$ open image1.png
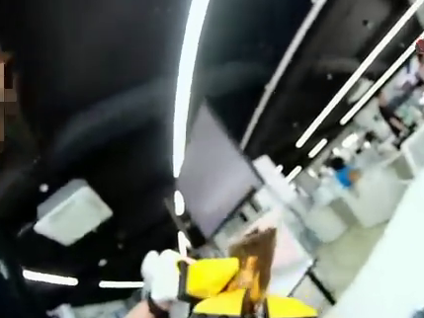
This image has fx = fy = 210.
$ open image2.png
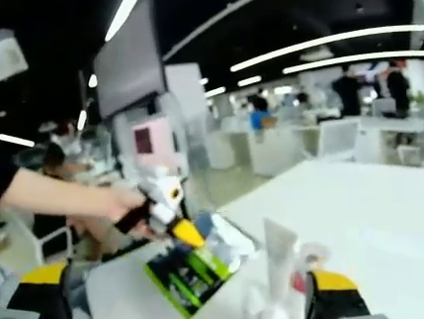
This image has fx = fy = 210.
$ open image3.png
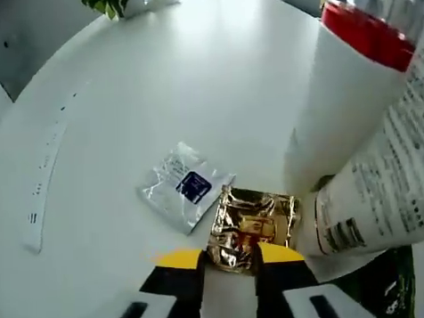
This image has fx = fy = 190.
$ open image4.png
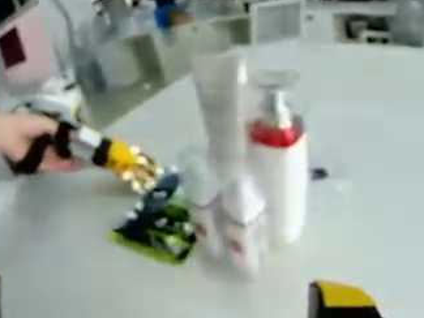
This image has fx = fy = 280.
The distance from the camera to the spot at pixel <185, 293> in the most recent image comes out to 0.24 meters.
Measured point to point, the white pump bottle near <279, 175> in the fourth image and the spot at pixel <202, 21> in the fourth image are 2.61 meters apart.
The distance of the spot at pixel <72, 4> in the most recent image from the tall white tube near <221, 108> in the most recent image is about 4.50 meters.
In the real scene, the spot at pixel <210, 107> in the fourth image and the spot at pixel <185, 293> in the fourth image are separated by 0.17 meters, point to point.
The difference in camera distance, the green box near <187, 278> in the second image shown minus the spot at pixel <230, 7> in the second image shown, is -2.26 meters.
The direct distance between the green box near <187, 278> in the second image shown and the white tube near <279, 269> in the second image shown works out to 0.13 meters.
